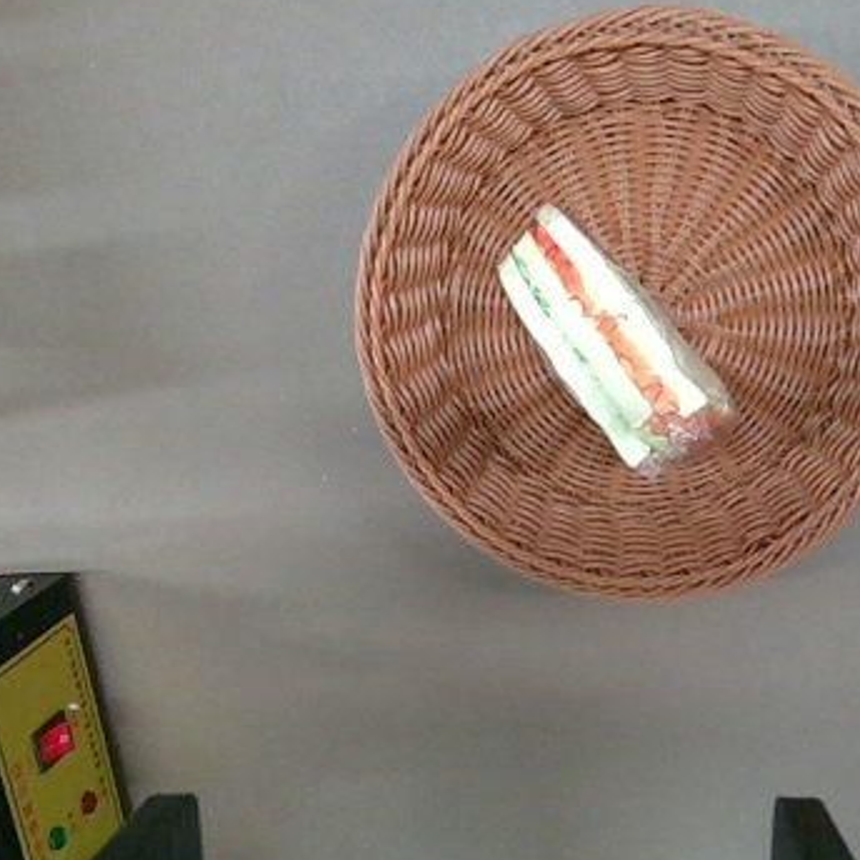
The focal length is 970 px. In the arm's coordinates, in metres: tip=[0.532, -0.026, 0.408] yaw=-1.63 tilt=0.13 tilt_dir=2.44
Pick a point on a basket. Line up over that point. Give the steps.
Basket: at (728, 168)
Going straight down, the gripper lands at: (597, 402)
Error right in the image ≈ 0.068 m
Error up in the image ≈ 0.124 m
Image right, in the arm's axes = (cos(yaw), sin(yaw)) = (cos(-1.63), sin(-1.63)) = (-0.059, -0.998)
Image up, in the arm's axes = (-sin(yaw), cos(yaw)) = (0.998, -0.059)
Move = error right * image right + error up * image up = 0.068 * (-0.059, -0.998) + 0.124 * (0.998, -0.059) = (0.120, -0.075) m
New position = tip + move = (0.532, -0.026) + (0.120, -0.075) = (0.652, -0.101) m
Distance to move = sqrt(0.120^2 + (-0.075)^2) = 0.142 m
Already lined up (within 0.02 m)? 0.142 >= 0.02, so no
